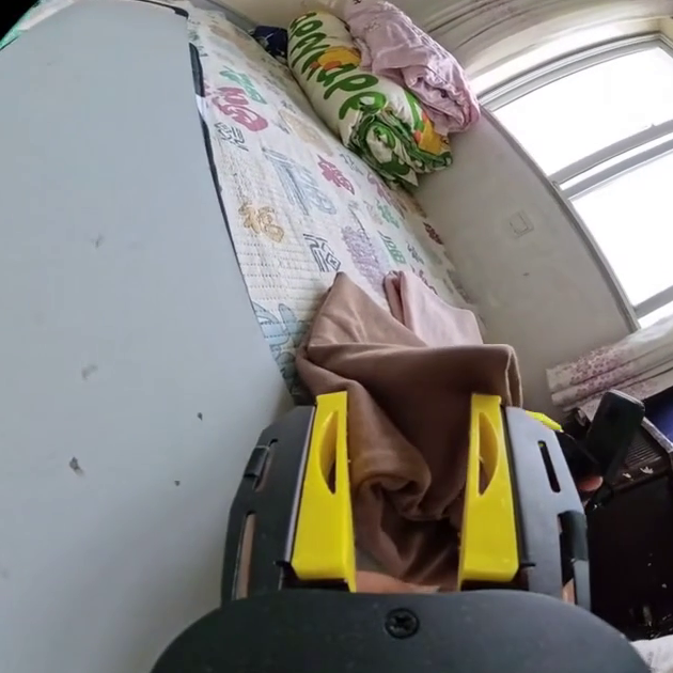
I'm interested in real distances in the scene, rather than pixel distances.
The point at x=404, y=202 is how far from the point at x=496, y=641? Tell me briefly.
186.4cm or so.

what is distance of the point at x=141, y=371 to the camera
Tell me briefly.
21.3cm or so.

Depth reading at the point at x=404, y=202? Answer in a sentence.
It's roughly 165.7cm from the lens.

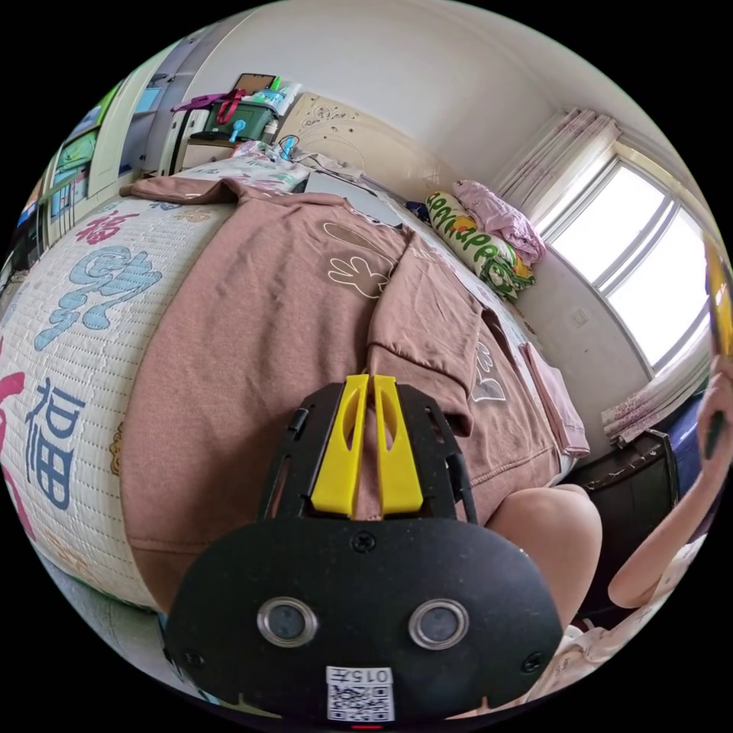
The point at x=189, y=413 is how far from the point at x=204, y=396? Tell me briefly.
2.1cm or so.

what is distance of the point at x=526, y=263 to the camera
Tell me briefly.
165.1cm or so.

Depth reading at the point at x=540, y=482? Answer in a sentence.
It's roughly 35.3cm from the lens.

